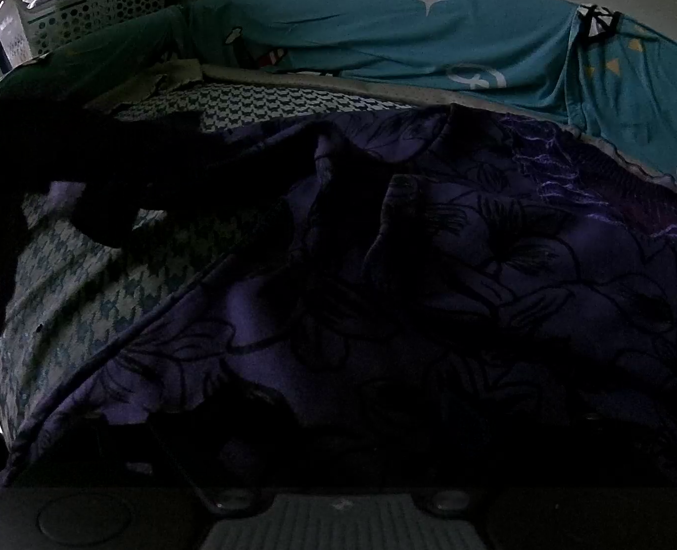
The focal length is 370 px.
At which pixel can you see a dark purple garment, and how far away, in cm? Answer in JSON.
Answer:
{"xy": [437, 277], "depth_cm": 18.7}

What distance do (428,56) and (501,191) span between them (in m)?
0.249

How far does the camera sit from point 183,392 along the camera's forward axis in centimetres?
15.6

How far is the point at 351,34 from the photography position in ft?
1.402

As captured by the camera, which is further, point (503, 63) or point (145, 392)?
point (503, 63)

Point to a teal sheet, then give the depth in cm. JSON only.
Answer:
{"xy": [387, 35], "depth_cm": 40.3}

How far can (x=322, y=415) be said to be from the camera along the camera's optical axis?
143mm

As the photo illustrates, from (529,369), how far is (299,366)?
106 millimetres

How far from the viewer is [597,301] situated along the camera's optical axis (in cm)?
16.5

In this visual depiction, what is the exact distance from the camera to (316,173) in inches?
9.53

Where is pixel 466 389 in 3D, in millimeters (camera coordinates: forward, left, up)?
(150, -56, -49)

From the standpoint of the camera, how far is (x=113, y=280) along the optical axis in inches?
8.59

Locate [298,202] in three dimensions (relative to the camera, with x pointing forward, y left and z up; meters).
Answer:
(0.229, 0.025, 0.045)

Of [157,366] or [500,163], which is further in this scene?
[500,163]

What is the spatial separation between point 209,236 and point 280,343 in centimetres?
11.2

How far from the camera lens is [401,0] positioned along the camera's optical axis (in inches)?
14.87

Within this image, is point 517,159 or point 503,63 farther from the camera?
point 503,63

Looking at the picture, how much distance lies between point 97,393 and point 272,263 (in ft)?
0.396

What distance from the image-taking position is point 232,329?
0.588 feet

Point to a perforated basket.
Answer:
[100, 5]
